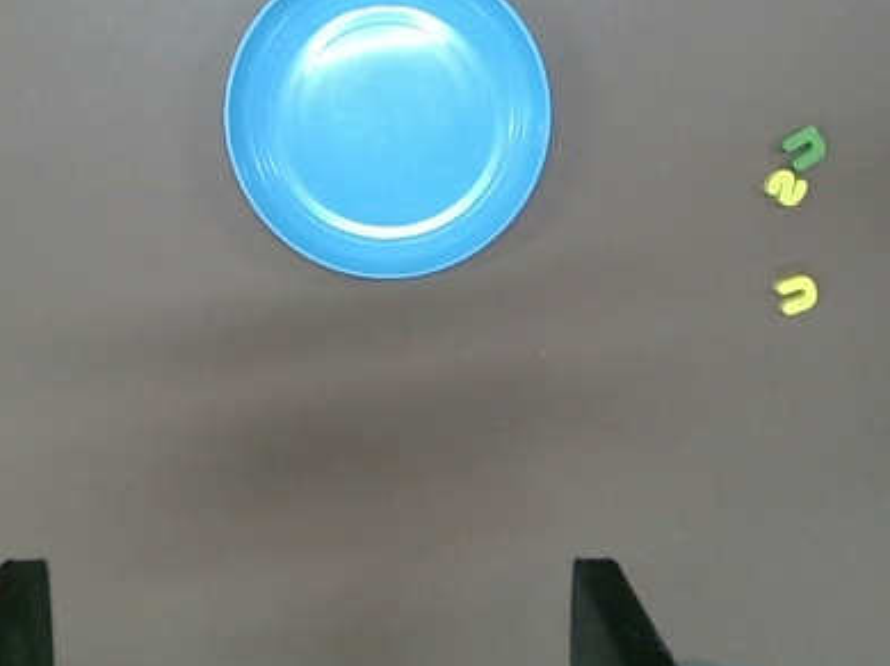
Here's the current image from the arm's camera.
The side-to-side move that centers the gripper on the blue plate at pixel 386,92 is 2.0cm to the right.
To be level with the blue plate at pixel 386,92, the gripper must still advance 40.0cm.
